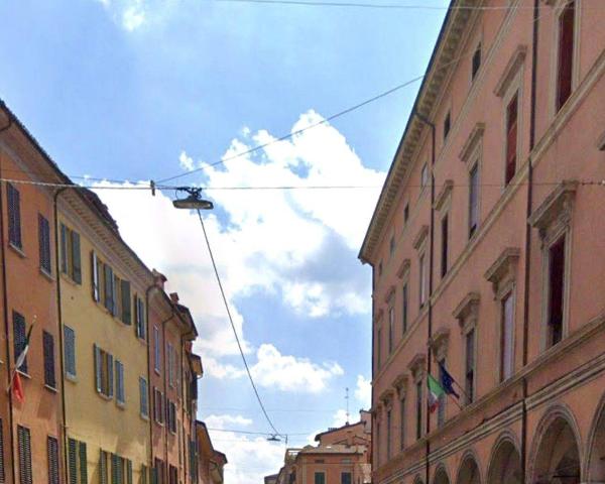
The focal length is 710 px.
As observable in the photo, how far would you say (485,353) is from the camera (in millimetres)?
14898

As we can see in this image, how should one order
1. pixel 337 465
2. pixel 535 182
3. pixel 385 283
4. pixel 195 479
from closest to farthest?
pixel 535 182
pixel 385 283
pixel 195 479
pixel 337 465

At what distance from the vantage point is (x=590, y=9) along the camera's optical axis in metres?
10.1

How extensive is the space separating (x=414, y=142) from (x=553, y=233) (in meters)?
11.7

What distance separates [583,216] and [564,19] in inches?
133

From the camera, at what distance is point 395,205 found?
2678cm

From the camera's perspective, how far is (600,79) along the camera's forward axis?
31.6ft

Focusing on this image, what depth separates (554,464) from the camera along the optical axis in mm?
11758

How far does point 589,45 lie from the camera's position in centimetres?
1016

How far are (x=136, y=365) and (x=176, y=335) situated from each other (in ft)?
25.7

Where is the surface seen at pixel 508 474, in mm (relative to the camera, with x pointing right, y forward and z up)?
(4170, 14383, -4700)

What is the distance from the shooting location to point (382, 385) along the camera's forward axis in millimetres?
29344

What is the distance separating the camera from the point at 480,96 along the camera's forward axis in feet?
51.6

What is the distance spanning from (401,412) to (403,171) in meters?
8.43

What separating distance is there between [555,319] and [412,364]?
1092 centimetres

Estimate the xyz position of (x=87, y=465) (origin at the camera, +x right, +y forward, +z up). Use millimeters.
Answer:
(-5770, 19062, -5986)

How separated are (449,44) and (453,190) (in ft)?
11.8

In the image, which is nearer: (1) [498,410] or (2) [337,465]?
(1) [498,410]

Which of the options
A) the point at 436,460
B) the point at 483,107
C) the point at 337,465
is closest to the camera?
the point at 483,107

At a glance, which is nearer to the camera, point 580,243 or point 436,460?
point 580,243

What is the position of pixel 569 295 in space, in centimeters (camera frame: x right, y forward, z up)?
(393, 1048, -80)

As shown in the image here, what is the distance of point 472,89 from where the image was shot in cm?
1630

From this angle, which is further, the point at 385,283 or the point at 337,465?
the point at 337,465
